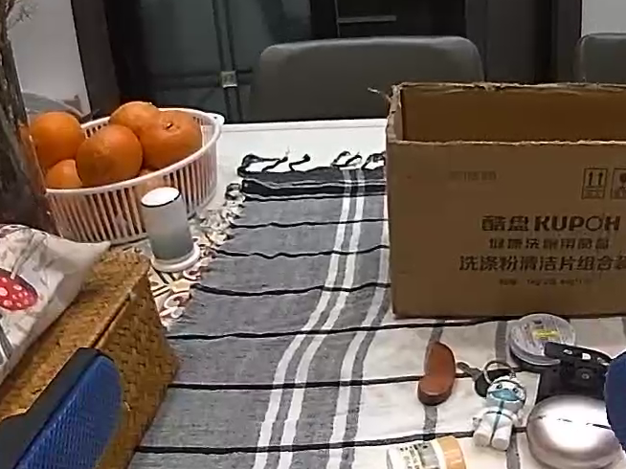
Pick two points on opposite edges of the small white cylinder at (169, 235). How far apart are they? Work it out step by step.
True size ≈ 8.3 cm
Edge pixels: (158, 186), (178, 269)
Size in the image = √((178 − 158)² + (269 − 186)²) = 85 px
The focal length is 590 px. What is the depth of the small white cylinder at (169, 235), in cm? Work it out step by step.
Distance = focal length × true size / size in the image = 590 × 8.3 / 85 = 57.6 cm
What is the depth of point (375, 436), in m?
0.355
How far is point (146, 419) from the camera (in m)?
0.361
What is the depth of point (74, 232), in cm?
58.5
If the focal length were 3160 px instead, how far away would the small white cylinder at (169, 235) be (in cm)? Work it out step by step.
Distance = focal length × true size / size in the image = 3160 × 8.3 / 85 = 308.6 cm
